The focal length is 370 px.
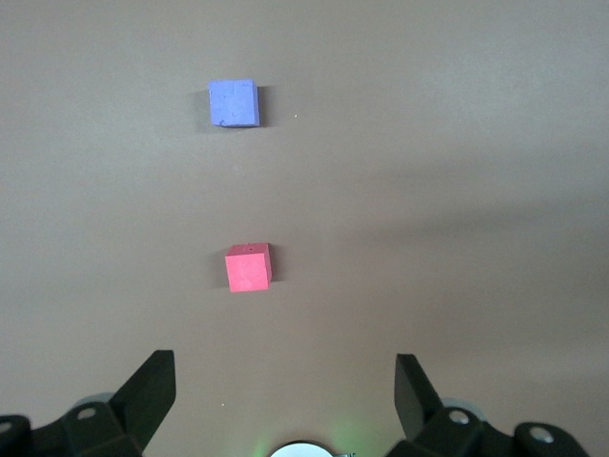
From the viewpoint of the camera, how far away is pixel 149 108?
57.3cm

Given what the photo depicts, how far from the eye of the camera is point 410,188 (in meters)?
0.60

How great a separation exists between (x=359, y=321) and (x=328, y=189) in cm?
24.0

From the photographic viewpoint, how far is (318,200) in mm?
607

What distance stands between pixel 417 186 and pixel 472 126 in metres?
0.12

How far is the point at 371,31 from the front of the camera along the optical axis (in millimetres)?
551

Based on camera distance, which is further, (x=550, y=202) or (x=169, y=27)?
(x=550, y=202)

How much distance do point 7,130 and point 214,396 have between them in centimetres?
55.7

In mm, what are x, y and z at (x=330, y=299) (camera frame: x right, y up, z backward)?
(46, -123, -645)

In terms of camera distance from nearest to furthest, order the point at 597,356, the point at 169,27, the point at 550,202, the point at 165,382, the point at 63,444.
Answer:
1. the point at 63,444
2. the point at 165,382
3. the point at 169,27
4. the point at 550,202
5. the point at 597,356

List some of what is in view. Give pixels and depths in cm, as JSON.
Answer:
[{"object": "pinkish-red cube", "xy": [249, 267], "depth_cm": 57.0}, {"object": "purple cube", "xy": [234, 102], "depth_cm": 51.7}]

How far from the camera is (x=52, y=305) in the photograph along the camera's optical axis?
64.4 centimetres

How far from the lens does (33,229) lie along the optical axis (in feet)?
2.02

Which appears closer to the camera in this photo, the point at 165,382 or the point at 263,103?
the point at 165,382

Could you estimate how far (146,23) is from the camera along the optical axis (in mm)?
547

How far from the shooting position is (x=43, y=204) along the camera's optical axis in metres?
0.60

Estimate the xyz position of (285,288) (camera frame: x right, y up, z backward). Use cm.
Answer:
(-3.2, -10.3, -64.0)

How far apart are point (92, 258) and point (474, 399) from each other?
0.73 meters
